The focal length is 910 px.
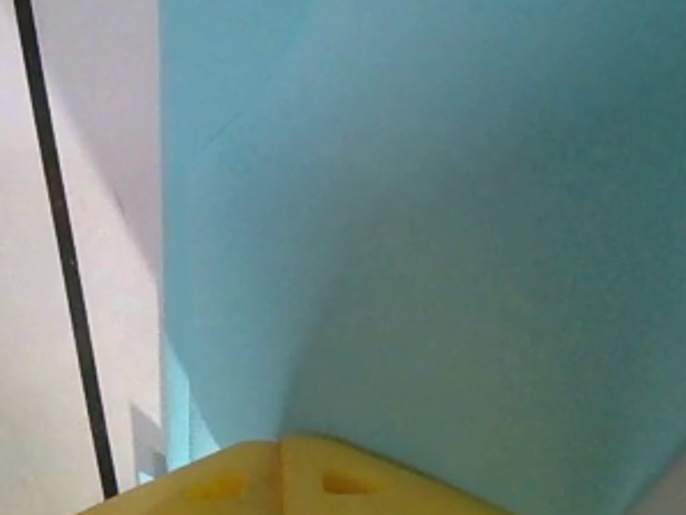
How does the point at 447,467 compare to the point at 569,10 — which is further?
the point at 447,467

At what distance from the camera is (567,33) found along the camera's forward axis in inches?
2.46

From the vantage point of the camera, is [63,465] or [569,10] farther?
[63,465]

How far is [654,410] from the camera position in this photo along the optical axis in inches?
2.71

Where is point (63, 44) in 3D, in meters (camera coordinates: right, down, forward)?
(-0.033, -0.025, 0.102)

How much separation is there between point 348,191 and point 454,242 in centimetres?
1.1

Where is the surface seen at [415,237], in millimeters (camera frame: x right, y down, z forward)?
(6, -2, 77)

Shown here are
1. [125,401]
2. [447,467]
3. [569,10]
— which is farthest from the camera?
[125,401]

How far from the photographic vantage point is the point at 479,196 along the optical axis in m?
0.071

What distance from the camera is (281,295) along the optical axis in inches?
3.49

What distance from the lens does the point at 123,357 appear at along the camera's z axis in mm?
113

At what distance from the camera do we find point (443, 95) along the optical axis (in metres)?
0.070

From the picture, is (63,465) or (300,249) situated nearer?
(300,249)

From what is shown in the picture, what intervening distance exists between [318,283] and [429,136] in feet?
0.064

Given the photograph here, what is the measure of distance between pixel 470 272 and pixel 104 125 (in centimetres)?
4.9

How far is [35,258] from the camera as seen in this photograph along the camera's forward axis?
0.120 metres

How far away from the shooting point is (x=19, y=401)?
13.5 cm

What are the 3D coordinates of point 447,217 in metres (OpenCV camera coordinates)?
(0.008, -0.003, 0.074)

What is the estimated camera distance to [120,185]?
0.336 feet

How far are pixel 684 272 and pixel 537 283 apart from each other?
0.037 feet

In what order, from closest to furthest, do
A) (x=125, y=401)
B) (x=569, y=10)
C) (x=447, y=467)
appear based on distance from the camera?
(x=569, y=10) < (x=447, y=467) < (x=125, y=401)
